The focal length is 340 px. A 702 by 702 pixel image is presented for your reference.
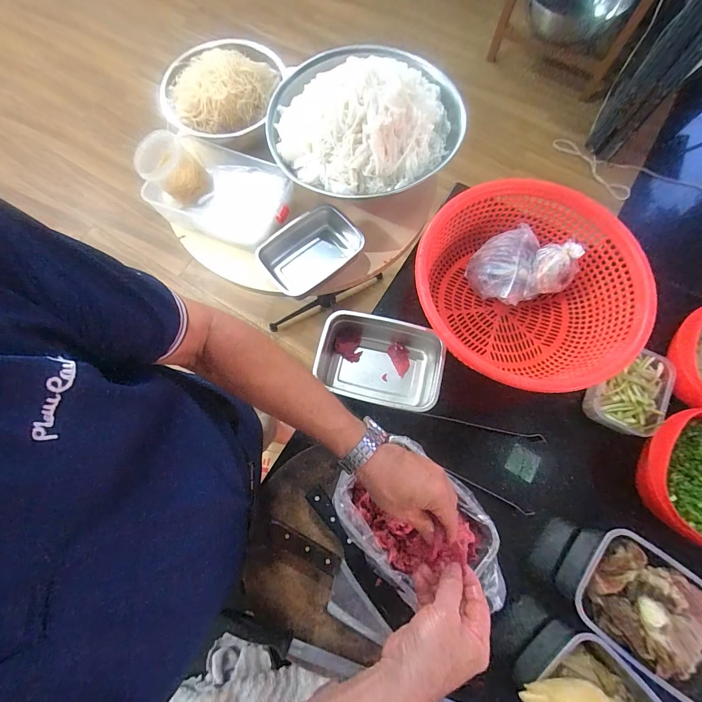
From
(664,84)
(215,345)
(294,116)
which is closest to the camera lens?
(215,345)

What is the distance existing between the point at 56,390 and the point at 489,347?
2.085ft

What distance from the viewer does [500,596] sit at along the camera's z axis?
1.441 feet

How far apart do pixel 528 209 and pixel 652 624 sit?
0.664 metres

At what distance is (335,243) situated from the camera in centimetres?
69.2

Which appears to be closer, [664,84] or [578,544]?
[578,544]

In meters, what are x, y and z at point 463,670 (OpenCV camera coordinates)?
(0.104, 0.295, 0.319)

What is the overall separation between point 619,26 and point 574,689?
2.027 meters

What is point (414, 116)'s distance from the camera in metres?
0.573

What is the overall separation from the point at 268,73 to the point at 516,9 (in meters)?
1.451

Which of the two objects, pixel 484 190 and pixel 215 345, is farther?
pixel 484 190

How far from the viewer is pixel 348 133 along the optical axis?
0.570 meters

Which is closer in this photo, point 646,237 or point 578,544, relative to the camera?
point 578,544

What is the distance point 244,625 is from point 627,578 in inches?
21.52

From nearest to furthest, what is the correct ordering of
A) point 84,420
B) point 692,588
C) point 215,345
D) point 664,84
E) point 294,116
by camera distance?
point 84,420 < point 215,345 < point 692,588 < point 294,116 < point 664,84

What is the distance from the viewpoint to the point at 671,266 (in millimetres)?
1476

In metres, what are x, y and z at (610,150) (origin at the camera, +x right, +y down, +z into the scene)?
(1.051, -0.814, 1.396)

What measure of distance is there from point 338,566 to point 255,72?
0.884m

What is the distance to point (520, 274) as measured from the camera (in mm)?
643

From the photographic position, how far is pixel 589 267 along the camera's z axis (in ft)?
2.087

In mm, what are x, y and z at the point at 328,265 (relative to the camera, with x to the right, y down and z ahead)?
(-46, -173, 701)

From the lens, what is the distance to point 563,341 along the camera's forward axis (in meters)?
0.652

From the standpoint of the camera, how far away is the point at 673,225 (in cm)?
149.6
